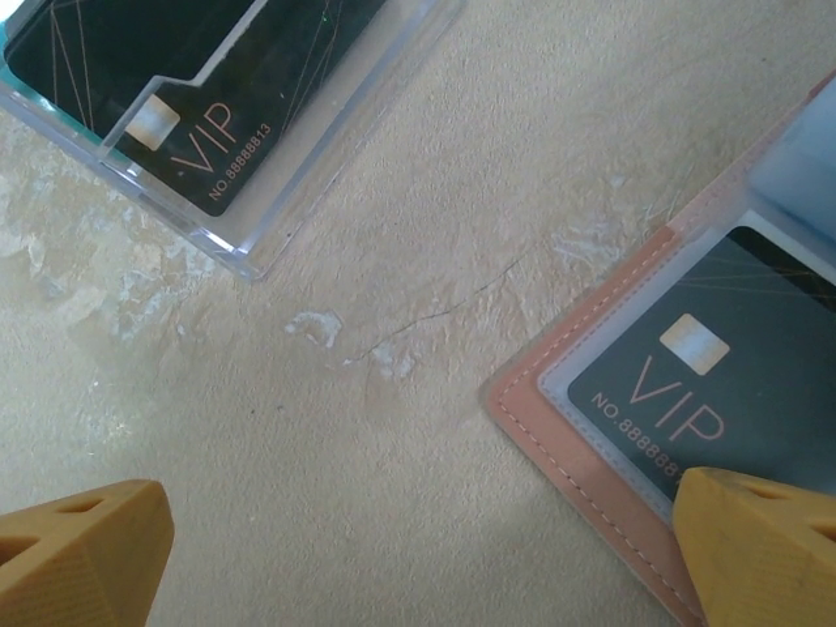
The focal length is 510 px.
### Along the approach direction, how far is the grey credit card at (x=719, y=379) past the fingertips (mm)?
16 mm.

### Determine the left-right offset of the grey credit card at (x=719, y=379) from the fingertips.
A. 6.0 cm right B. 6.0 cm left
A

